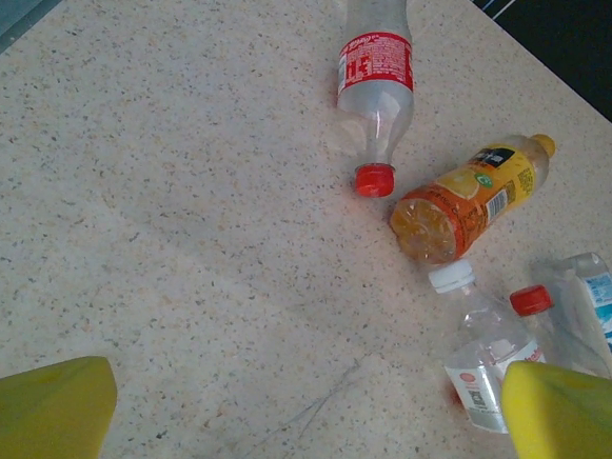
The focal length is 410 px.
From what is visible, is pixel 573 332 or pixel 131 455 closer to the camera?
pixel 131 455

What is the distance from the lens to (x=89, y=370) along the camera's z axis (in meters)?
0.084

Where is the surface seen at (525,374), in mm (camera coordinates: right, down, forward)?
(45, 30, 84)

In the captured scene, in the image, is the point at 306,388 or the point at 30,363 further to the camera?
the point at 306,388

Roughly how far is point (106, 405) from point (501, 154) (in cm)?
35.7

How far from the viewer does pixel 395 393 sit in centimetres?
30.7

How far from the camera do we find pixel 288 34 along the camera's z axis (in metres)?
0.365

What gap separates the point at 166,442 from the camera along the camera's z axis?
9.18 inches

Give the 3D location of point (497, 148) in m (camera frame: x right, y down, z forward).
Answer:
(0.169, -0.071, 0.362)

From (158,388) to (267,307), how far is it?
8.4 cm

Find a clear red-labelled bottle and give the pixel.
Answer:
(376, 74)

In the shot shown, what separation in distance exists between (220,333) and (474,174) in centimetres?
23.4

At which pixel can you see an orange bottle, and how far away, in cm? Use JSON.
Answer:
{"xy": [469, 195], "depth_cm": 31.6}

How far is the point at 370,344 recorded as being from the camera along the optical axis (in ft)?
1.016

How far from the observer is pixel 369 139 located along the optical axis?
333 mm

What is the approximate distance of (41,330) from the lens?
0.732 feet

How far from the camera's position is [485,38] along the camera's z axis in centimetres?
50.3

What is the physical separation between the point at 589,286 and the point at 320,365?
257mm

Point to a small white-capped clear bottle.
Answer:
(485, 347)

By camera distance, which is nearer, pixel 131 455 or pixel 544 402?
pixel 544 402
